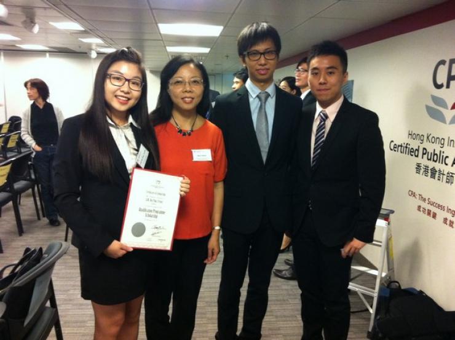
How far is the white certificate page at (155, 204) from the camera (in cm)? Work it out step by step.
Opposite edges: (158, 171), (144, 249)
Real size ≈ 32.6 cm
Size in the image = √((158 − 144)² + (249 − 171)²) = 79 px
Focal length ≈ 330 px
Depth = focal length × real size ÷ size in the image = 330 × 32.6 ÷ 79 = 136.2 cm
